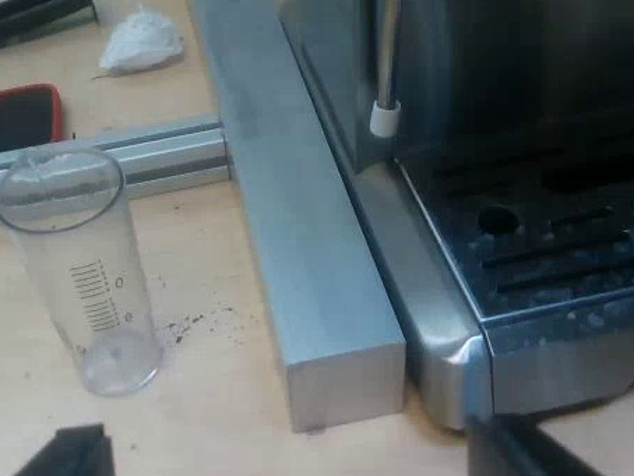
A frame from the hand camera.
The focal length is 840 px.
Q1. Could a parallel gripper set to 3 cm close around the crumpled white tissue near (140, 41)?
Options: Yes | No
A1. No

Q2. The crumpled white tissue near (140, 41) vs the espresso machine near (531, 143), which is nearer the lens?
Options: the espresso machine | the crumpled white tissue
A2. the espresso machine

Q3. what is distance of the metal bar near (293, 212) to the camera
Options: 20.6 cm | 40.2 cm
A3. 40.2 cm

